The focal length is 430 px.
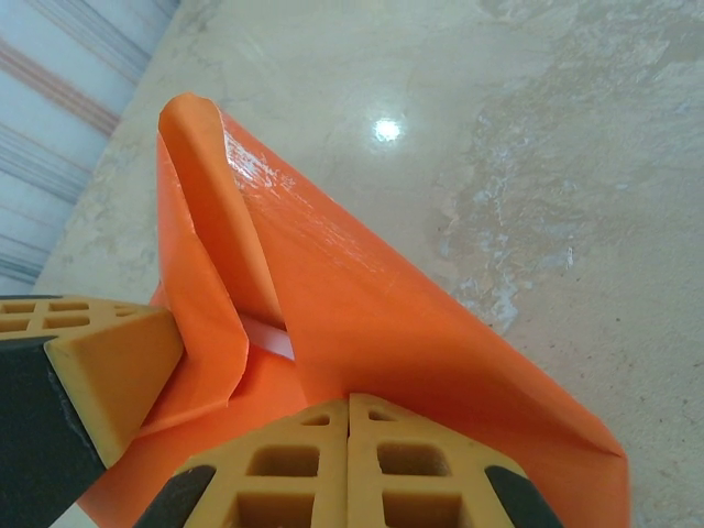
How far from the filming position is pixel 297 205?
77 mm

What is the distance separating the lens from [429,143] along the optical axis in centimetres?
30.3

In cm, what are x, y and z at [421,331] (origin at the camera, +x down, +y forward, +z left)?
(1.2, 7.7, -1.3)

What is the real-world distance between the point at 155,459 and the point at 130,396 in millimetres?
28

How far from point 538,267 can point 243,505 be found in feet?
0.700

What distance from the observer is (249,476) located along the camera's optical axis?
0.063m

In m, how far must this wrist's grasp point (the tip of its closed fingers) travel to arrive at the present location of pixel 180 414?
0.059

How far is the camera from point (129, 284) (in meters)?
0.422

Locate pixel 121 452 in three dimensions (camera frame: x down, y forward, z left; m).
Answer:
(0.047, 0.106, 0.056)

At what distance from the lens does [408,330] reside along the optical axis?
0.077 metres

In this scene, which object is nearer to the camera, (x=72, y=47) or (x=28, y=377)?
(x=28, y=377)

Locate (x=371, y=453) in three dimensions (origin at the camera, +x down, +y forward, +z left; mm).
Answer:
(30, 68, -3)

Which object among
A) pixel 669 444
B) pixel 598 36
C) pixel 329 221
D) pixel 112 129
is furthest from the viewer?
pixel 112 129

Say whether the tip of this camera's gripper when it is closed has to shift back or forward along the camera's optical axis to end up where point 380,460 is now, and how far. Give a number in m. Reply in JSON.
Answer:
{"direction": "back", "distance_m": 0.022}

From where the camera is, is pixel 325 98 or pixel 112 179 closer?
pixel 325 98

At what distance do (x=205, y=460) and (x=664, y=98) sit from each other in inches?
11.14

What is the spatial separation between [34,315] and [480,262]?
0.698 feet

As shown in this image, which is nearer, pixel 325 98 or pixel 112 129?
pixel 325 98

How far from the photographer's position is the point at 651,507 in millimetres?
178

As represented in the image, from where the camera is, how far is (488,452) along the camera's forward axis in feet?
0.224

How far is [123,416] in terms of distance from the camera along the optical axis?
10.8 centimetres

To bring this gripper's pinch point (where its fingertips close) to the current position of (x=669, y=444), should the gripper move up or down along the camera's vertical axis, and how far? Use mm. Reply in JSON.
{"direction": "down", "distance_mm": 44}

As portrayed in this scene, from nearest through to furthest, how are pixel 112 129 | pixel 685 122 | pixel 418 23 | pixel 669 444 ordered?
pixel 669 444 → pixel 685 122 → pixel 418 23 → pixel 112 129

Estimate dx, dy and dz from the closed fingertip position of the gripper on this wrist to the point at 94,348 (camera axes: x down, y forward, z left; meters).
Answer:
(-0.013, 0.009, 0.061)

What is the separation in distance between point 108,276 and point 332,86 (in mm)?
298

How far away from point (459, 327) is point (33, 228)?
24.90 inches

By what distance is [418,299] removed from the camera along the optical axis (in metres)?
0.077
